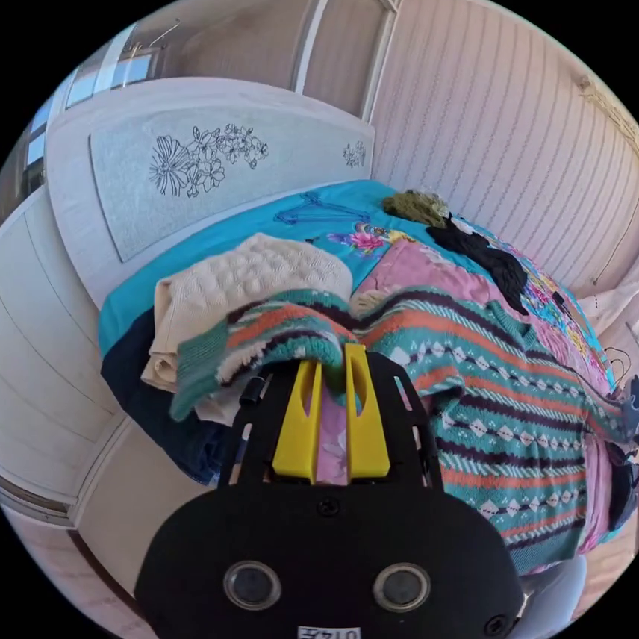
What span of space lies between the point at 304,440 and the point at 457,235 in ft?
3.52

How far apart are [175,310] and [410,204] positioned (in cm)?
116.4

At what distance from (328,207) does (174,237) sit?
2.059ft

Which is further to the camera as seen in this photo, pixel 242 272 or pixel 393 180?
pixel 393 180

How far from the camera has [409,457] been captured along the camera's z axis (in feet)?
0.18

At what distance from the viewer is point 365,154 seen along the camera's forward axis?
1.26m

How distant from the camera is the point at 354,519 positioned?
0.04 metres

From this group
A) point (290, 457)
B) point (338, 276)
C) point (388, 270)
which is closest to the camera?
point (290, 457)

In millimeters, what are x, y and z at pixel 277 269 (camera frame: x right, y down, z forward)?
(-59, -70, 288)

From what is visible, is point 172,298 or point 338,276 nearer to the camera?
point 172,298

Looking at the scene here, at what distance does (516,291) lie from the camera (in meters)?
0.65

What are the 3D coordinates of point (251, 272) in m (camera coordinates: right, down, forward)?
(-0.095, -0.066, 0.282)

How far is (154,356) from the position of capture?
208 mm

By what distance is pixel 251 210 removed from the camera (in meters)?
0.69

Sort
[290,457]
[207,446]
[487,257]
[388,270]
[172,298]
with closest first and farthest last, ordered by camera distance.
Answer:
[290,457], [207,446], [172,298], [388,270], [487,257]

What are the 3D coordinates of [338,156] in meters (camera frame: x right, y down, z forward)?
(0.087, -0.931, 0.999)

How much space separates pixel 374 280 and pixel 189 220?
0.55m

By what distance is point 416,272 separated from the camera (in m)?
0.58

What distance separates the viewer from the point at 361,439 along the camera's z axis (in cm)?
6.4

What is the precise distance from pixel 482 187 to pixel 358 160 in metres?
0.97

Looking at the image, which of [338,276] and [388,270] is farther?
[388,270]

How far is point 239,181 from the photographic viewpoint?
591 mm

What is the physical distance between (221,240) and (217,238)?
0.01m
